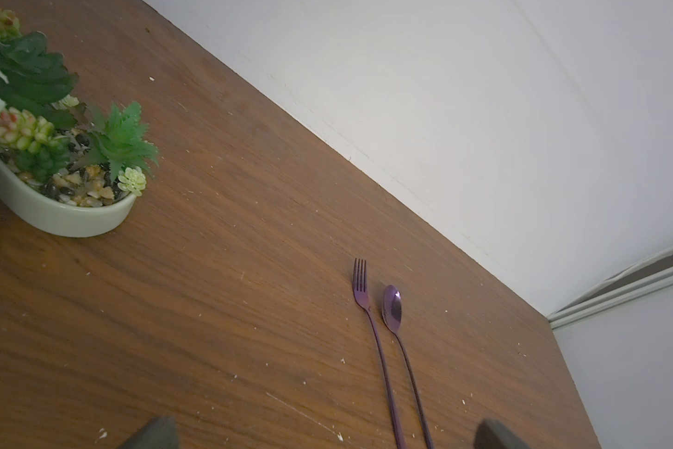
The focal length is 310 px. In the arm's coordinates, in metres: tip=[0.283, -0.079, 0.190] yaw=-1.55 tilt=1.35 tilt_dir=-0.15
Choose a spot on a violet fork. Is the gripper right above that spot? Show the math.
Violet fork: at (361, 286)
Where the gripper would land: below the image
Gap right in the image ≈ 0.186 m
Gap up in the image ≈ 0.243 m
Image right, in the arm's axes = (cos(yaw), sin(yaw)) = (cos(-1.55), sin(-1.55)) = (0.021, -1.000)
Image up, in the arm's axes = (-sin(yaw), cos(yaw)) = (1.000, 0.021)
Move = gap right × image right + gap up × image up = 0.186 × (0.021, -1.000) + 0.243 × (1.000, 0.021) = (0.247, -0.181) m
Goal = tip + move = (0.283, -0.079) + (0.247, -0.181) = (0.530, -0.260) m
Length of the move = √(0.247² + (-0.181)²) = 0.306 m
Lined up (within 0.02 m)? 0.306 ≥ 0.02, so no
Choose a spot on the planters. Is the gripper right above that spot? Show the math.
Planters: at (69, 215)
Where the gripper would land: below the image
Gap right in the image ≈ -0.120 m
Gap up in the image ≈ 0.138 m
Image right, in the arm's axes = (cos(yaw), sin(yaw)) = (cos(-1.55), sin(-1.55)) = (0.021, -1.000)
Image up, in the arm's axes = (-sin(yaw), cos(yaw)) = (1.000, 0.021)
Move = gap right × image right + gap up × image up = -0.120 × (0.021, -1.000) + 0.138 × (1.000, 0.021) = (0.135, 0.123) m
Goal = tip + move = (0.283, -0.079) + (0.135, 0.123) = (0.418, 0.044) m
Length of the move = √(0.135² + 0.123²) = 0.183 m
Lined up (within 0.02 m)? 0.183 ≥ 0.02, so no
